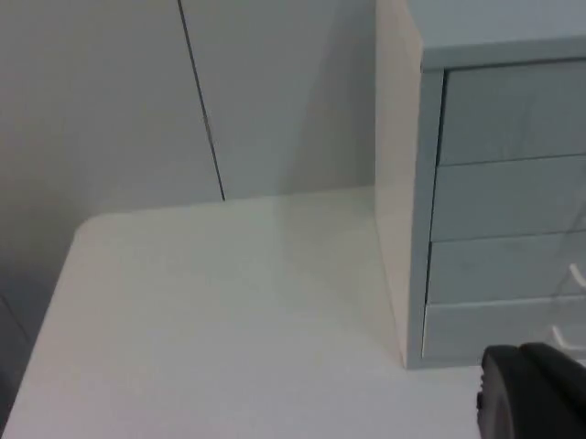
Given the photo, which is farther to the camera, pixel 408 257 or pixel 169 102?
pixel 169 102

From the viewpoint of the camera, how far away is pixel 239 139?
0.775m

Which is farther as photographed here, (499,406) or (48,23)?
(48,23)

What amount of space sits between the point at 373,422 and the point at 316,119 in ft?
1.332

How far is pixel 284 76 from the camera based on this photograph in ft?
2.369

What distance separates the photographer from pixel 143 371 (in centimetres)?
60.6

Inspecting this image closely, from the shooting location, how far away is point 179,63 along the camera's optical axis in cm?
70.1

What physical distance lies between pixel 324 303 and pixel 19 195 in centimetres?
46.5

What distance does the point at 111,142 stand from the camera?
762mm

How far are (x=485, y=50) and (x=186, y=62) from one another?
1.399ft

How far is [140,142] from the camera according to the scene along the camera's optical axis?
765 mm

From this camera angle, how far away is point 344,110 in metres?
0.759

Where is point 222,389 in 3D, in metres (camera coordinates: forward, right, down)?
(0.581, -0.077, 0.165)

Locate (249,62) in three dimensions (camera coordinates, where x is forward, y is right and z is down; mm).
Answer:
(707, -59, -210)

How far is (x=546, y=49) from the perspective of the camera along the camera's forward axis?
0.377 m

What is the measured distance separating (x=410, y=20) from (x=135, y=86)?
0.412 meters

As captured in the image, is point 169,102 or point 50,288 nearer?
point 169,102

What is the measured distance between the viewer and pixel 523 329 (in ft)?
1.787

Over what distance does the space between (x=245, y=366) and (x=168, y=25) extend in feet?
1.333

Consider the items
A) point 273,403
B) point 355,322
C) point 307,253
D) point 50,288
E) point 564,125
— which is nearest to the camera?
point 564,125

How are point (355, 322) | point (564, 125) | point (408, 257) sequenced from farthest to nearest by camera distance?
point (355, 322)
point (408, 257)
point (564, 125)

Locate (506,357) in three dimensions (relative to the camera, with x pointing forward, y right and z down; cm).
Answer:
(10.9, 4.0, 2.5)

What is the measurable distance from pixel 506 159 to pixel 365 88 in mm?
347
